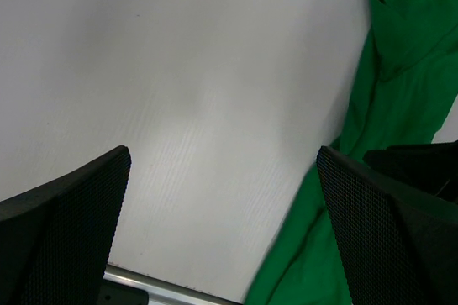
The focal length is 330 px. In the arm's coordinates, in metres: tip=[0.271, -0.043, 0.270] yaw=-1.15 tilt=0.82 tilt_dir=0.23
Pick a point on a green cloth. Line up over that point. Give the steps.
Green cloth: at (434, 8)
Going straight down, the gripper lands at: (182, 114)
Gap right in the picture ≈ 0.328 m
Gap up in the picture ≈ 0.136 m
Picture right, in the arm's axes = (cos(yaw), sin(yaw)) = (cos(-1.15), sin(-1.15)) = (0.408, -0.913)
Picture up, in the arm's axes = (-sin(yaw), cos(yaw)) = (0.913, 0.408)
Move = gap right × picture right + gap up × picture up = 0.328 × (0.408, -0.913) + 0.136 × (0.913, 0.408) = (0.258, -0.244) m
New position = tip + move = (0.271, -0.043) + (0.258, -0.244) = (0.529, -0.287) m
Length of the move = √(0.258² + (-0.244)²) = 0.355 m
Lined up already (within 0.02 m)? 0.355 ≥ 0.02, so no
